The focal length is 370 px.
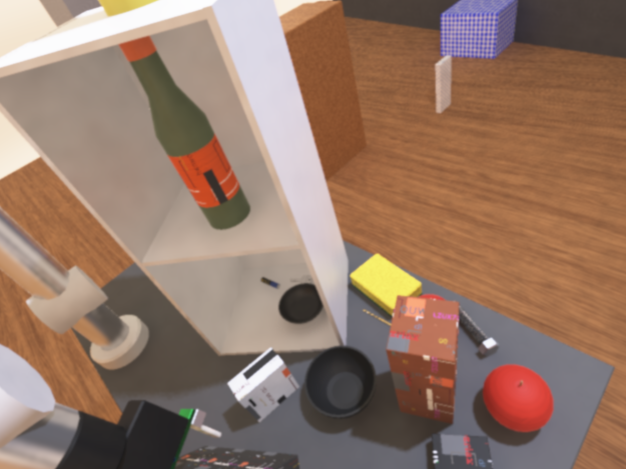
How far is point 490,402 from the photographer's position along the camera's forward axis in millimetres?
446

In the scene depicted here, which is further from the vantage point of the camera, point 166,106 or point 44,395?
point 166,106

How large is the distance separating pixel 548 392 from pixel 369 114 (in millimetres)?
2530

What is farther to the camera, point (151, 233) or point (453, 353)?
point (151, 233)

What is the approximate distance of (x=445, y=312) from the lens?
40.2 cm

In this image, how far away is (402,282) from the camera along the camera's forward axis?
0.624 metres

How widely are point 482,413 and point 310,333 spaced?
278 mm

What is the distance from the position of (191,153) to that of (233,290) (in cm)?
37.4

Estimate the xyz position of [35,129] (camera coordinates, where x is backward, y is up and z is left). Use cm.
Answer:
(-35.8, 10.2, 27.0)

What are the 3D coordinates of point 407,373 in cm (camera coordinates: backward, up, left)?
(-41.5, -15.8, -10.7)

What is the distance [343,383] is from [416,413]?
0.113 m

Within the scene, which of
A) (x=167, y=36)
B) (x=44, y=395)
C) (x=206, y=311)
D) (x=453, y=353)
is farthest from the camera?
(x=206, y=311)

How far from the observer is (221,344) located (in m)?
0.651

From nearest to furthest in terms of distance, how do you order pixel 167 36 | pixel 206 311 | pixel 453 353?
pixel 453 353 < pixel 167 36 < pixel 206 311

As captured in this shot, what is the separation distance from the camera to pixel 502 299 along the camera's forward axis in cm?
141.4

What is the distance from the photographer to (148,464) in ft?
1.133

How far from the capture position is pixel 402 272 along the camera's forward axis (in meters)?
0.639

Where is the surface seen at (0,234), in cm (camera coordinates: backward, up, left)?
(-51.8, 0.0, 44.1)

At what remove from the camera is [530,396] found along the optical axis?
0.422 meters

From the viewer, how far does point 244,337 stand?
2.153 feet

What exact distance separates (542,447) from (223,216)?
484 millimetres

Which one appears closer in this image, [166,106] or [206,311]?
[166,106]

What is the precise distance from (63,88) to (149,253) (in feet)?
0.692
